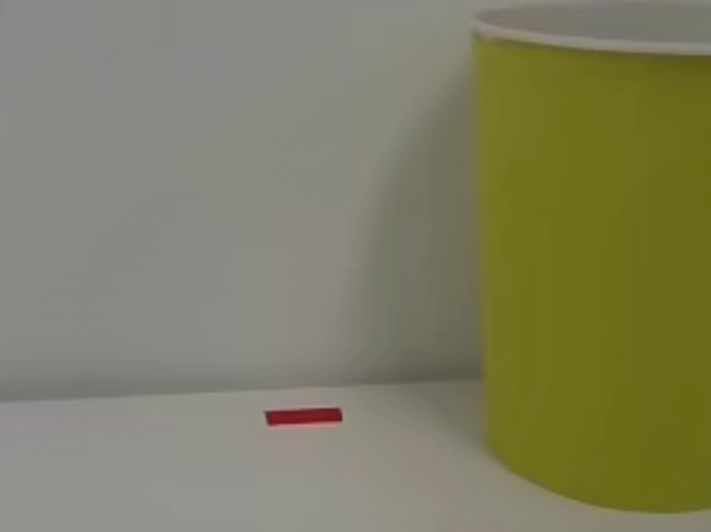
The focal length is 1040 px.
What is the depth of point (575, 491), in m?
0.536
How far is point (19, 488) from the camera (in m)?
0.567
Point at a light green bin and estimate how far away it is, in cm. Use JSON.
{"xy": [680, 256], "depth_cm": 45.0}
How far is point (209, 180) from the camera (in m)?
0.613
